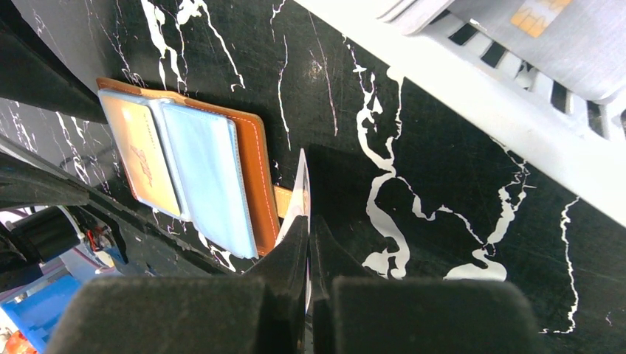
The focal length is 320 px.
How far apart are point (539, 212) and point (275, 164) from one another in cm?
12.1

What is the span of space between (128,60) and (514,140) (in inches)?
8.89

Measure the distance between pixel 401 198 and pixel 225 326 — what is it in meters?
0.12

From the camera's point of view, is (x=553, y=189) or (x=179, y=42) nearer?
(x=553, y=189)

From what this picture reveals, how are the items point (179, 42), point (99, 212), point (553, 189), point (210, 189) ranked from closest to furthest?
point (553, 189) → point (179, 42) → point (210, 189) → point (99, 212)

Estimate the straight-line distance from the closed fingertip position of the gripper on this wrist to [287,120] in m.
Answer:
0.05

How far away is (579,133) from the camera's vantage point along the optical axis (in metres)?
0.07

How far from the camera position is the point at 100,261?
1.625 feet

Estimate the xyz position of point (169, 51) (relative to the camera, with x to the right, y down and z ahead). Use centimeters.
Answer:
(-8.2, -7.3, 18.1)

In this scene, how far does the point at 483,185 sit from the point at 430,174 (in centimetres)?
2.0

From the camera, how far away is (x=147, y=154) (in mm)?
223

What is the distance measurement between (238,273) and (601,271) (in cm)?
22.4

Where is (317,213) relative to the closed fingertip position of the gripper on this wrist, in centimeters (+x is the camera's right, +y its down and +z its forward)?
(0.4, -0.1, 2.6)

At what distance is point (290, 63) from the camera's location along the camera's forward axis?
0.463 feet

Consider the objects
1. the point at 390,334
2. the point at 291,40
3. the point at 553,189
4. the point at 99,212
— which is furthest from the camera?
the point at 99,212

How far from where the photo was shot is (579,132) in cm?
6.8

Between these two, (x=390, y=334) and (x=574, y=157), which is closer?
(x=390, y=334)

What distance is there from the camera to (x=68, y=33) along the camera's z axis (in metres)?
0.23

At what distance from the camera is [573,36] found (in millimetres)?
80

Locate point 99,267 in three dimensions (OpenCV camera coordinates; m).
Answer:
(-0.340, 0.138, 0.502)

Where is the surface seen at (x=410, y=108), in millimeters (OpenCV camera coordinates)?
(37, -27, 121)

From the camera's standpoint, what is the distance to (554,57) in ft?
0.27

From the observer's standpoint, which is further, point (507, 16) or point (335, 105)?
point (335, 105)

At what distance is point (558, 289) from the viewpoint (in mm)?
122

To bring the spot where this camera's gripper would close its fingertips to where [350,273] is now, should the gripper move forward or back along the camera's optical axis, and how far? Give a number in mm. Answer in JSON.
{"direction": "back", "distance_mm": 67}

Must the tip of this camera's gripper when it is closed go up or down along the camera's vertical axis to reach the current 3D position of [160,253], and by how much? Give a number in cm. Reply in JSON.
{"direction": "down", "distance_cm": 6.1}

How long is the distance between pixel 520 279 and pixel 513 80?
0.299 ft
